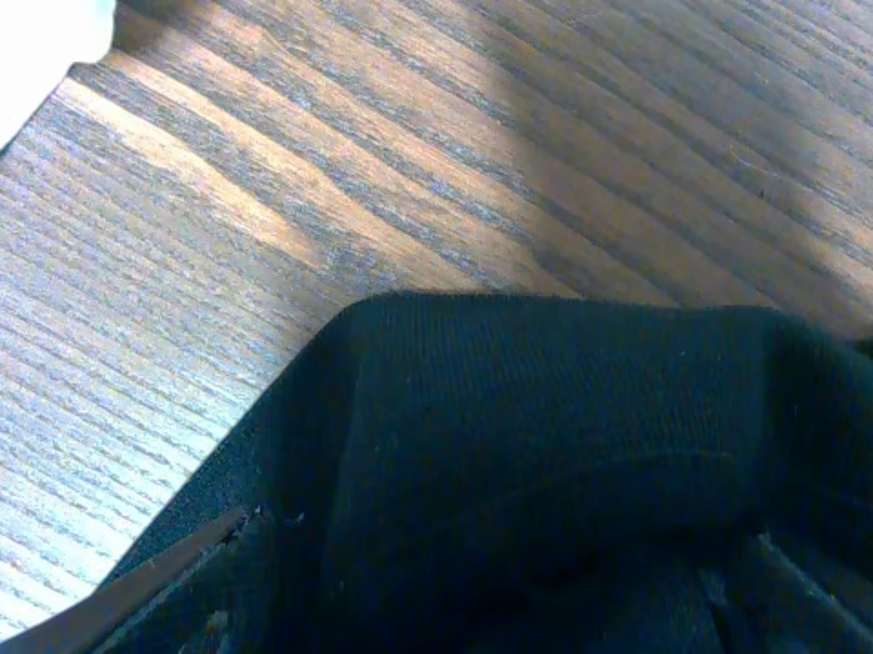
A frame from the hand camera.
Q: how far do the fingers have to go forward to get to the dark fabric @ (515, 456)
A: 0.015 m
